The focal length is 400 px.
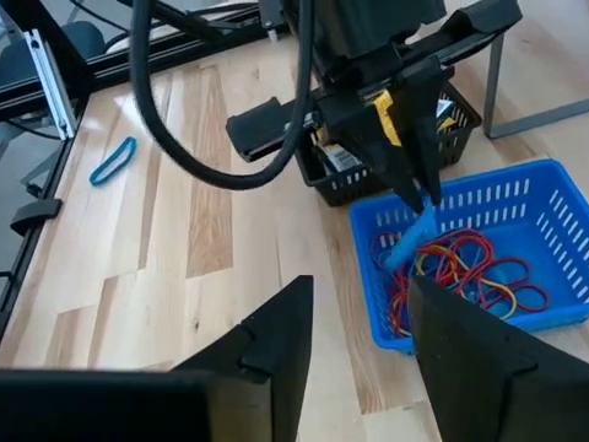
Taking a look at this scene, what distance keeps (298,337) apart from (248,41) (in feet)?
2.047

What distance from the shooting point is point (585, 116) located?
35.6 cm

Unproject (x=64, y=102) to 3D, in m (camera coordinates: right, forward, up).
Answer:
(-0.328, 0.593, 0.170)

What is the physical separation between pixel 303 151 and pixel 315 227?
7.2 centimetres

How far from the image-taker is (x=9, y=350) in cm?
38.1

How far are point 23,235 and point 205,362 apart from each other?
1.742 ft

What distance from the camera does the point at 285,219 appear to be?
0.384 m

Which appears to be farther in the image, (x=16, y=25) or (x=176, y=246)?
(x=16, y=25)

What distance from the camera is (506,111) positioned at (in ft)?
1.272

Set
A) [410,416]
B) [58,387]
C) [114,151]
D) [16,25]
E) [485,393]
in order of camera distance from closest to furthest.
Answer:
[58,387] → [485,393] → [410,416] → [114,151] → [16,25]

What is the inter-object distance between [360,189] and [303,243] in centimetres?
7.1

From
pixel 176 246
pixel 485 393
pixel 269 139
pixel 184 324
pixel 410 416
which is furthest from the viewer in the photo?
pixel 176 246

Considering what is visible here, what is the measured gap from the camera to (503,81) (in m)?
0.415

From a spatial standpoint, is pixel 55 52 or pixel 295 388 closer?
pixel 295 388

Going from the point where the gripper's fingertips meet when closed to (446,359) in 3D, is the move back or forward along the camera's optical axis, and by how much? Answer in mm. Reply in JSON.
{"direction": "back", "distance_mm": 31}

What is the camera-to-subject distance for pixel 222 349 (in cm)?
6.5

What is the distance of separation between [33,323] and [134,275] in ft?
0.337

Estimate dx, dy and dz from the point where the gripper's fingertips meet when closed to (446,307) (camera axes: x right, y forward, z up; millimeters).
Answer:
(13, -28, 1)

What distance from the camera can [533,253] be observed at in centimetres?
28.8

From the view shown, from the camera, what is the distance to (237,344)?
0.218ft

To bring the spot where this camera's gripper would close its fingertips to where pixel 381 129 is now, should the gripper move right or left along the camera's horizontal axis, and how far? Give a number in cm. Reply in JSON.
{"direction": "right", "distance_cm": 3.1}

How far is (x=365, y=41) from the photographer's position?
179mm

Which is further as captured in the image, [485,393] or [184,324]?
[184,324]

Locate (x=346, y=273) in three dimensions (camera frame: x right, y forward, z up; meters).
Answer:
(0.044, 0.329, -0.043)

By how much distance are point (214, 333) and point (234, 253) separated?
3.02 inches

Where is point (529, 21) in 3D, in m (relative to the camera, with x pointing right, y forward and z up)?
(0.289, 0.466, 0.245)

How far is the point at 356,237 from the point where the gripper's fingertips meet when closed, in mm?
172
